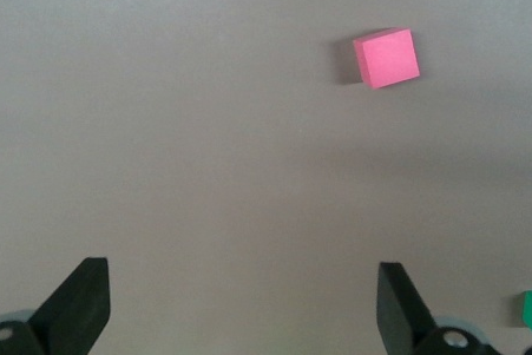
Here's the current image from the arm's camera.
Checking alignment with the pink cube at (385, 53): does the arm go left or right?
The answer is right.
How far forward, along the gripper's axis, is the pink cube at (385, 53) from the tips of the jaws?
Around 39.6 centimeters forward.
